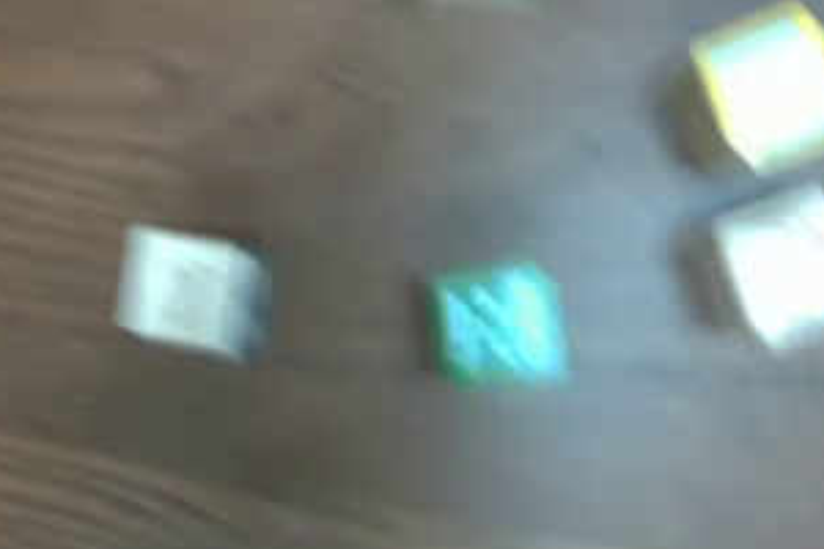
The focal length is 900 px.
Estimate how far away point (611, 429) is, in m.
0.267
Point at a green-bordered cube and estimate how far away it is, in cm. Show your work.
Position in the image: (495, 303)
Opposite edges: (493, 266), (503, 381)
Size in the image = √((503 - 493)² + (381 - 266)²) = 115 px
Real size ≈ 3.1 cm
Depth = focal length · real size / size in the image = 900 · 3.1 / 115 = 24.3 cm
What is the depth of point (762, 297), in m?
0.229
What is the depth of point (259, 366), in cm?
27.7
